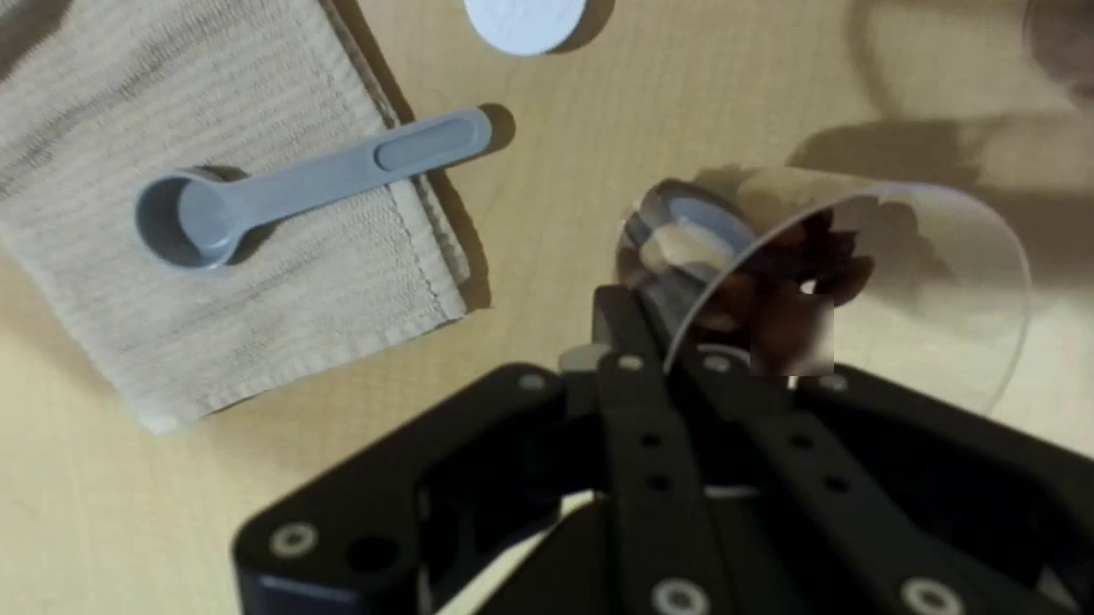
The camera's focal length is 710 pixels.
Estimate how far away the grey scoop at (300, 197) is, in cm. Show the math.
Real size ≈ 13.2 cm
Endpoints: (138, 232), (454, 164)
Apparent size = √((454 - 138)² + (232 - 164)²) = 323 px
Depth = focal length × real size / apparent size = 710 × 13.2 / 323 = 29.0 cm
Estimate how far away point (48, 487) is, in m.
0.398
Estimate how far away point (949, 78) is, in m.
0.262
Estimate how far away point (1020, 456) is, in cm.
10.1
